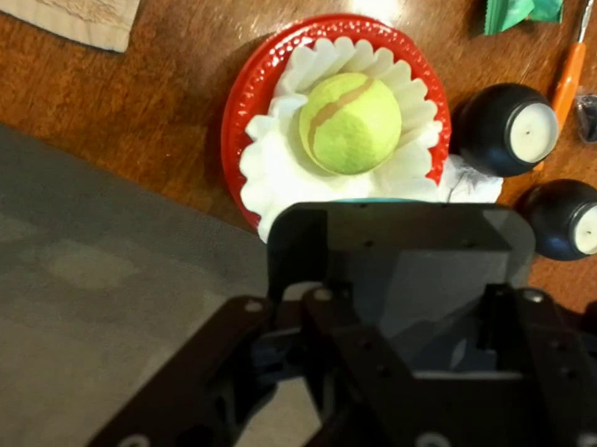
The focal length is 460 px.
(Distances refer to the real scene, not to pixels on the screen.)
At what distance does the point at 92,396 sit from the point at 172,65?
103.5 centimetres

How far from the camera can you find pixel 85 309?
1032 millimetres

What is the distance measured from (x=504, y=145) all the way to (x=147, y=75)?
232 mm

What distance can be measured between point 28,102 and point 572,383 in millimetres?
287

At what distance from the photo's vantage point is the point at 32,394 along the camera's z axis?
104.8 cm

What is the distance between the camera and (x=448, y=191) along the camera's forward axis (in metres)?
0.354

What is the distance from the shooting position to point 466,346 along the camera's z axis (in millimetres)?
137

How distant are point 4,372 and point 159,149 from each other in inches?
38.92

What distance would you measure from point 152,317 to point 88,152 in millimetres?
868

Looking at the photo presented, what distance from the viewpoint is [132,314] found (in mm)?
1063

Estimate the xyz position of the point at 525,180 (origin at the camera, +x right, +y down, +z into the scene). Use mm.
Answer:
(193, -36, 381)

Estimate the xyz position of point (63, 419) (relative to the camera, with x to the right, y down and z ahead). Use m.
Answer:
(-0.547, 0.457, 1.083)

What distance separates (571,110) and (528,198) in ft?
0.286

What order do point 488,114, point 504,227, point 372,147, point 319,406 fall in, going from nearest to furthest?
point 319,406
point 504,227
point 372,147
point 488,114

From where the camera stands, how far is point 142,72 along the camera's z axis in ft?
0.903

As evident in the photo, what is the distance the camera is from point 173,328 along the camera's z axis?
109.7 cm

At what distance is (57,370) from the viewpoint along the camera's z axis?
3.435 feet

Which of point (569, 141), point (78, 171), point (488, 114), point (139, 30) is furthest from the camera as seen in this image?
point (78, 171)

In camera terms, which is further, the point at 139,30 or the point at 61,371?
the point at 61,371

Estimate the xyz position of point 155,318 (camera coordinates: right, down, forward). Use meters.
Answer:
(-0.333, 0.222, 1.080)

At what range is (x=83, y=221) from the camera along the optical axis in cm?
99.3

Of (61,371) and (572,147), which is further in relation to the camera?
(61,371)

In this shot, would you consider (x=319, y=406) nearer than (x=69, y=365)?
Yes
